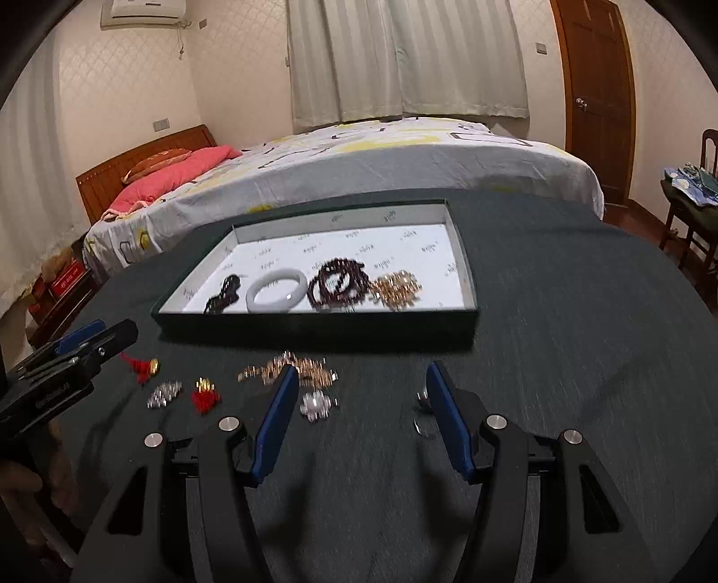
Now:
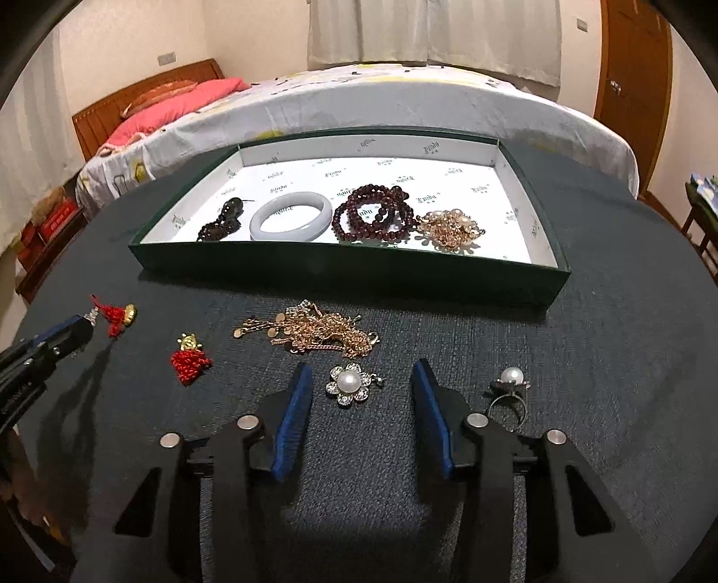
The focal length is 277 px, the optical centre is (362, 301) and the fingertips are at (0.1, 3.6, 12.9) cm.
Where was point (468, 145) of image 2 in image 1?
[421, 209]
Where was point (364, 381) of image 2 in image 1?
[326, 403]
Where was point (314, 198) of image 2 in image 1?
[293, 273]
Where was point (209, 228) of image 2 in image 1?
[214, 300]
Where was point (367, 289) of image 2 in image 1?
[330, 341]
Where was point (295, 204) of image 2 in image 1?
[279, 278]
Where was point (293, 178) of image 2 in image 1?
[279, 254]
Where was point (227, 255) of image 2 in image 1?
[229, 323]
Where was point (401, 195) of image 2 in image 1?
[357, 266]
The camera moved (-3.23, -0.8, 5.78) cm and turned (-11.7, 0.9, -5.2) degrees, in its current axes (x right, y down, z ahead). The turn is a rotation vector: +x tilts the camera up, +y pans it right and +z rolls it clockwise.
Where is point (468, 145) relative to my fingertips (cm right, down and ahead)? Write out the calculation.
Match in image 1: (421, 209)
Lens distortion: too large to triangulate
Depth by eye ≈ 25.4 cm
Right of the camera ≈ 11.7 cm
Down from the camera ≈ -17.2 cm
From the fingertips = (right, down, depth) - fingertips = (11.7, -17.2, 25.4) - (0.1, 3.6, 12.9) = (11.6, -20.8, 12.5) cm
Would the fingertips close on that exact spot? no
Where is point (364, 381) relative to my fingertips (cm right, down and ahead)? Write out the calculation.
Match in image 1: (326, 403)
Lens distortion: too large to triangulate
Depth by eye ≈ 12.5 cm
Right of the camera = (x - centre x) · depth / focal length = (364 - 362) · 12.5 / 277 = 0.1 cm
Down from the camera = (y - centre y) · depth / focal length = (381 - 301) · 12.5 / 277 = 3.6 cm
From the fingertips = (right, down, depth) - fingertips = (0.1, 3.6, 12.5) - (0.1, 3.6, 12.9) = (0.0, 0.0, -0.4) cm
Would the fingertips close on that exact spot? yes
